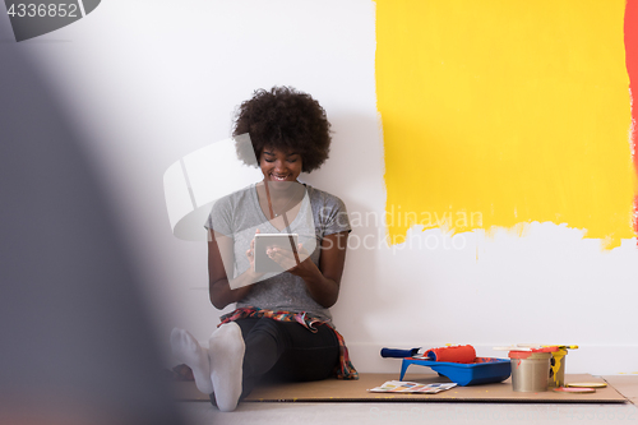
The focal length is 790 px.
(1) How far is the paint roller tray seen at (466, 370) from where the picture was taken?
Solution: 2469 mm
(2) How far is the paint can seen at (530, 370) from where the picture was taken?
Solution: 2340 mm
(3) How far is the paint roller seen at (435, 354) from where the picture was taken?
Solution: 2586 mm
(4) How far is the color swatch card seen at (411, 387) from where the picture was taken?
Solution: 2403 mm
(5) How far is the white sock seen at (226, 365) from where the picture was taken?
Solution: 2065 mm
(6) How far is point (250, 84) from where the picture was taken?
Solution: 2986 mm
